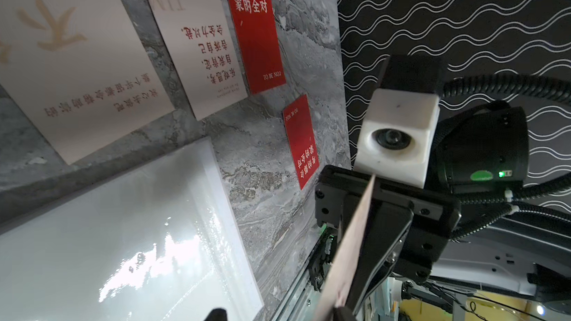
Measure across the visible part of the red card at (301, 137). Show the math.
Actual span ≈ 13.7 cm
Opposite edges: (294, 101), (309, 178)
Span in pixels = √((309 − 294)² + (178 − 101)²) = 78 px
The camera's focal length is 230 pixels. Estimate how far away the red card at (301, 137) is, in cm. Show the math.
Depth = focal length × actual span / span in pixels = 230 × 13.7 / 78 = 40.4 cm
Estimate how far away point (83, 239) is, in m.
0.145
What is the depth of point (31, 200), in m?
0.139
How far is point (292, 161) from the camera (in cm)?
40.1
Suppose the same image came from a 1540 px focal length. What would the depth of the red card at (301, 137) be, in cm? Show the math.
Depth = focal length × actual span / span in pixels = 1540 × 13.7 / 78 = 270.5 cm
